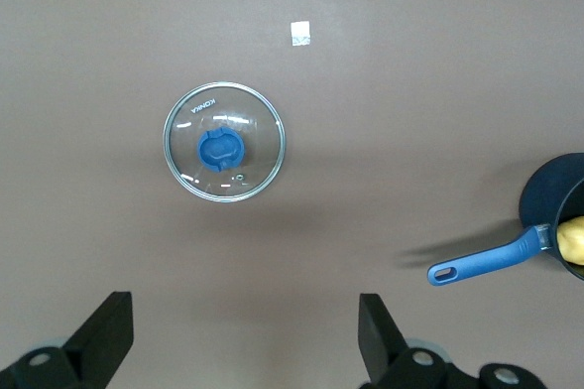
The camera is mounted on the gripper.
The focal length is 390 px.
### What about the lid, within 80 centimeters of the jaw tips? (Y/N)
Y.

